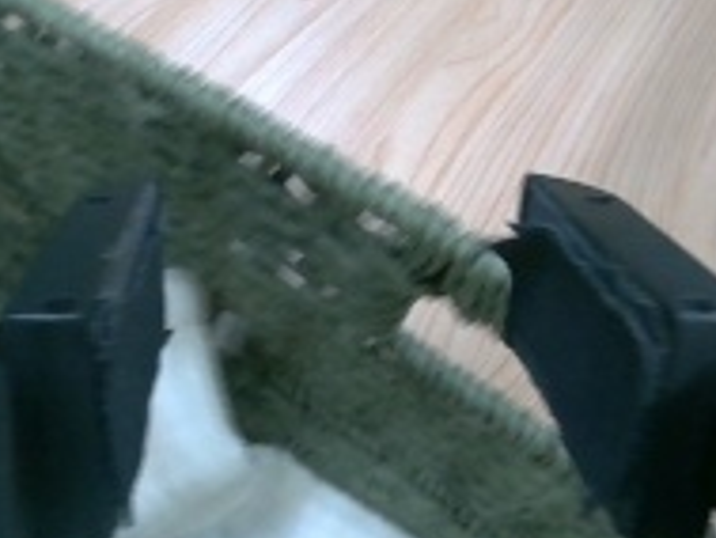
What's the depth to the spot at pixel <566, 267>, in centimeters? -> Around 9.7cm.
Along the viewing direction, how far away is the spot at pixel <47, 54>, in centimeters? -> Around 15.5cm.
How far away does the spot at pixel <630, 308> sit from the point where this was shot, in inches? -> Around 3.4in.
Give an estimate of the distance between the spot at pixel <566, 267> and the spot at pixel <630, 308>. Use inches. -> Around 0.5in.
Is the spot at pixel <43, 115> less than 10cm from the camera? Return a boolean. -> False
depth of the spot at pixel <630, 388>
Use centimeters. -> Around 8.4cm.
